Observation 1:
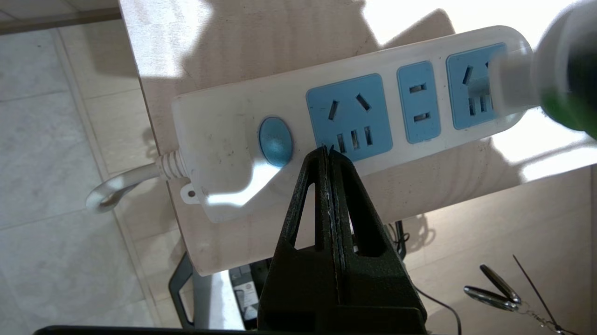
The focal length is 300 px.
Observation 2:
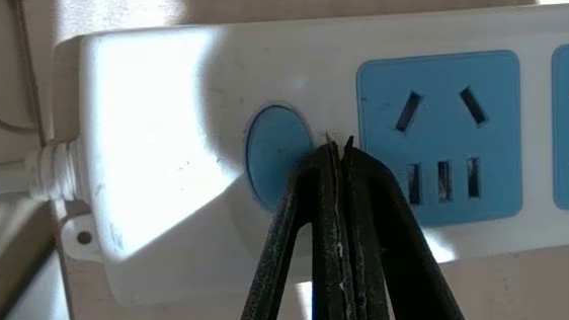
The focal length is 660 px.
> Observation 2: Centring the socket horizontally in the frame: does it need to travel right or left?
left
